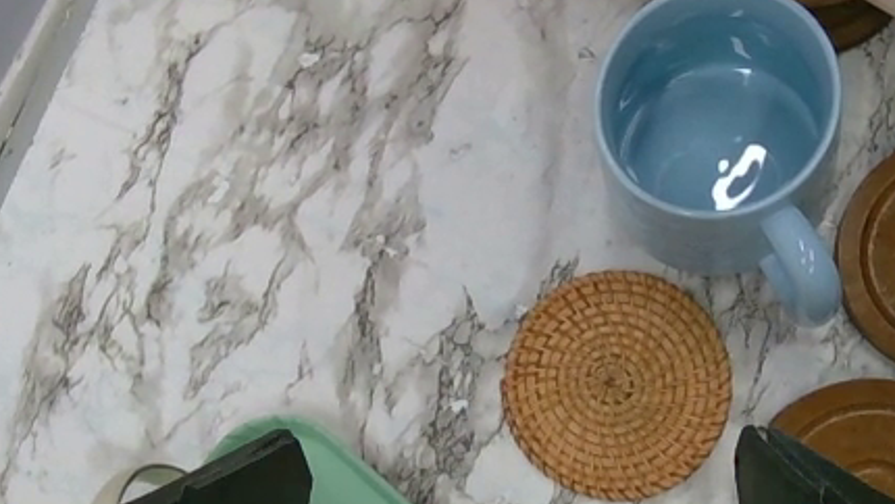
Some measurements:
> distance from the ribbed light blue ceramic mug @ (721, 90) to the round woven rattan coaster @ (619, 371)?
13.6 cm
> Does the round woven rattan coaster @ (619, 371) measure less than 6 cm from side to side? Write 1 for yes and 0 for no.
0
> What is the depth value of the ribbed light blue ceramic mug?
36.8 cm
